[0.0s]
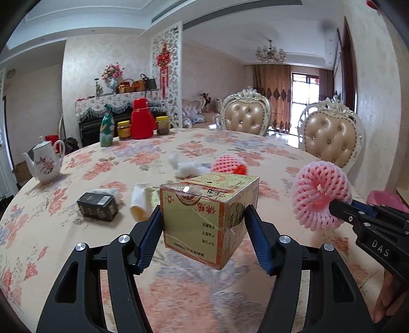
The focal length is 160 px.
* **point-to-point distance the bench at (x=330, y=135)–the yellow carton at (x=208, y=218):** 45 inches.
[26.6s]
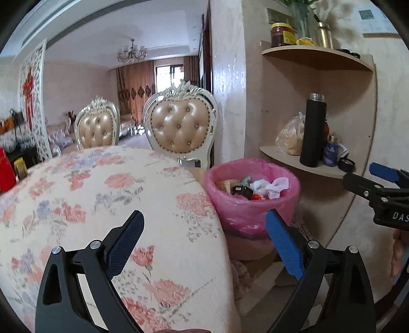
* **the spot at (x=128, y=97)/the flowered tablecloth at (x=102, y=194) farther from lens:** The spot at (x=128, y=97).
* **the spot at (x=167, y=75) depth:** 180 inches.
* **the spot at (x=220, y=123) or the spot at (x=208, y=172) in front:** The spot at (x=208, y=172).
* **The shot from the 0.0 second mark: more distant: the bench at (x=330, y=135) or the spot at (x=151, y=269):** The bench at (x=330, y=135).
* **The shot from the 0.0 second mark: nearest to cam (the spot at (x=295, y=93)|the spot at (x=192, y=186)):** The spot at (x=192, y=186).
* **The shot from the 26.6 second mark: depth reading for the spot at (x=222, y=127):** 41 inches.
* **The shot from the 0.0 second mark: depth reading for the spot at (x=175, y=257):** 8 inches.
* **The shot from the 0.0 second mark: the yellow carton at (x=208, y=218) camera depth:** 3 inches.
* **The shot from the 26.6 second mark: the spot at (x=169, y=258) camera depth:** 8 inches.
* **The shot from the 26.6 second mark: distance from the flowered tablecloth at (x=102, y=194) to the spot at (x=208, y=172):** 11 inches.
